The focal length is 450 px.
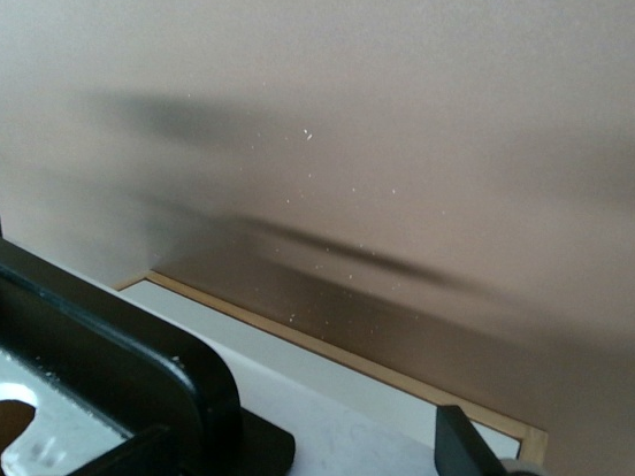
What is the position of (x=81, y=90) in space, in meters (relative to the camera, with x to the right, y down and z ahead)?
(-0.194, -0.121, 0.376)

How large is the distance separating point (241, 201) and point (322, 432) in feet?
0.64

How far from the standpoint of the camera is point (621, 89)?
6.70 inches

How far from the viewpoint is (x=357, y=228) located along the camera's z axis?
26.4 centimetres

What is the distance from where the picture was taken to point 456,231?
230 millimetres

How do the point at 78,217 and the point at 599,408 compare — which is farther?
the point at 78,217

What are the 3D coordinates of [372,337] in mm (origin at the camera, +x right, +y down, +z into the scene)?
(36, 65, 287)

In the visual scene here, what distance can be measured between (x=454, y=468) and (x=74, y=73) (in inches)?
15.74

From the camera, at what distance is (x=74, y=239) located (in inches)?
18.72

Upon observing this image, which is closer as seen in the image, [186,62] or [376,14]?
[376,14]

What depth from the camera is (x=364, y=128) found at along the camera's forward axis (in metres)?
0.24

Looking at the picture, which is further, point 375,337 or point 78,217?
point 78,217

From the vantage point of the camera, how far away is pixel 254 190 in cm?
30.2

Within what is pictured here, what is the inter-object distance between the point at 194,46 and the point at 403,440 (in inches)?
10.25

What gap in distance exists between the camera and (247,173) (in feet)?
0.98

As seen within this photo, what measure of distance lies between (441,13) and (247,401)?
18.4 centimetres

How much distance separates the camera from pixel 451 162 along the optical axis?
0.718 feet
